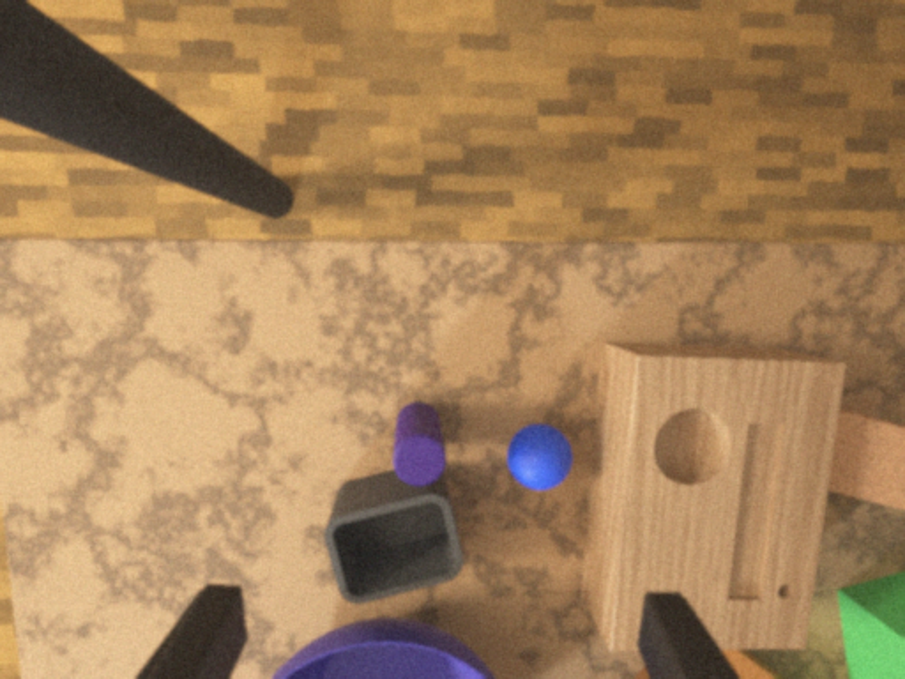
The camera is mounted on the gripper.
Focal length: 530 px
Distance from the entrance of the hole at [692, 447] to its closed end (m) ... 0.015
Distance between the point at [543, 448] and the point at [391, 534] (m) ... 0.126
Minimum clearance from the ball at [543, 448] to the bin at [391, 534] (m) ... 0.043
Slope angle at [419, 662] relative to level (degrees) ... 0
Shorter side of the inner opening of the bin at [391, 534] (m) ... 0.048
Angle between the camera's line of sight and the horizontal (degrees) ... 81
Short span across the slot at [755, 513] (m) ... 0.023
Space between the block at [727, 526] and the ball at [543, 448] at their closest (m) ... 0.023
